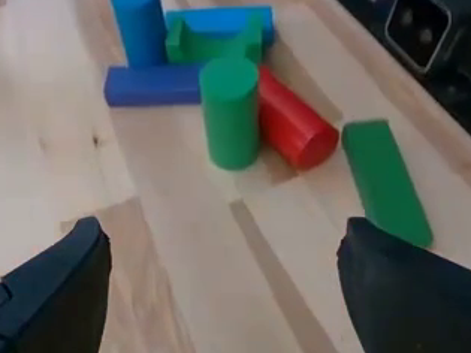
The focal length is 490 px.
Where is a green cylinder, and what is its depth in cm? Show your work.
Pixel: (228, 74)
Edge pixels: (204, 114), (257, 113)
Size in pixels = sqrt((257 - 204)**2 + (114 - 113)**2) = 53 px
True size ~ 2.6 cm
Distance = focal length * true size / size in pixels = 490 * 2.6 / 53 = 24.0 cm
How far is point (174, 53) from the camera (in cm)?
30.9
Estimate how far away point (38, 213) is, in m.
0.274
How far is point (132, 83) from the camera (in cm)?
30.6
